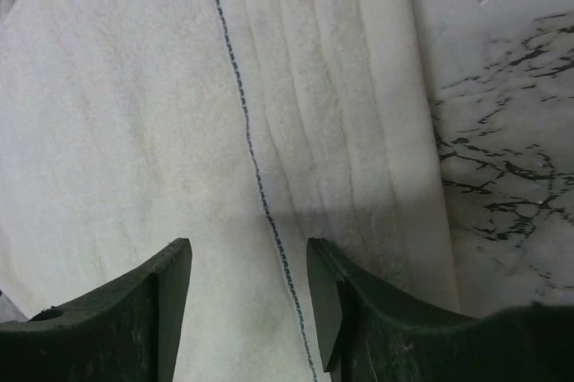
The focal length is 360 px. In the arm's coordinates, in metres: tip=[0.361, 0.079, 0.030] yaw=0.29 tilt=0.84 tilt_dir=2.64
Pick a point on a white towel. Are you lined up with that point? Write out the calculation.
White towel: at (146, 127)
Where the gripper would land if it went straight down: (277, 229)
Gap right in the picture ≈ -0.089 m
Gap up in the picture ≈ 0.040 m
Picture right, in the arm's axes = (cos(yaw), sin(yaw)) = (cos(0.29), sin(0.29)) = (0.958, 0.286)
Picture up, in the arm's axes = (-sin(yaw), cos(yaw)) = (-0.286, 0.958)
Move = gap right × picture right + gap up × picture up = -0.089 × (0.958, 0.286) + 0.040 × (-0.286, 0.958) = (-0.097, 0.013) m
Target = tip + move = (0.361, 0.079) + (-0.097, 0.013) = (0.264, 0.092) m
Length of the move = √((-0.097)² + 0.013²) = 0.098 m
Lined up (within 0.02 m)? 0.098 ≥ 0.02, so no
